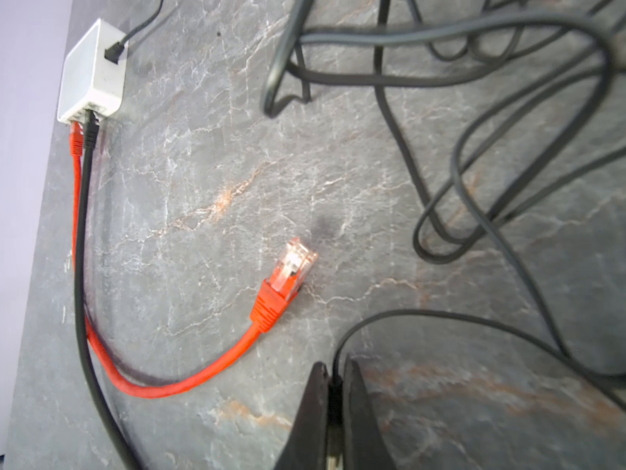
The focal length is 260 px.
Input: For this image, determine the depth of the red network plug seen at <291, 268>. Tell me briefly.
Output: Around 10.1 centimetres.
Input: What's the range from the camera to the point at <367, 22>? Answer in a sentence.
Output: Its depth is about 10.6 centimetres.
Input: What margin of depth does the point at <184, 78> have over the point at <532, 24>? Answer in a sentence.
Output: I'd say 12.2 centimetres.
